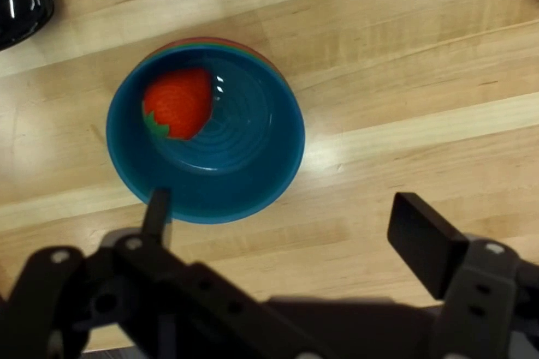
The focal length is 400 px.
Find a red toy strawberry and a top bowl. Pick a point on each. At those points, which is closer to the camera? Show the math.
Red toy strawberry: pixel (179, 104), depth ~ 24.8 cm
Top bowl: pixel (237, 197), depth ~ 28.6 cm
Depths: 24.8 < 28.6
Closer: red toy strawberry
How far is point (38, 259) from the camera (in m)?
0.103
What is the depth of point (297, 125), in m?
0.236
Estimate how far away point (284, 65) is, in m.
0.289
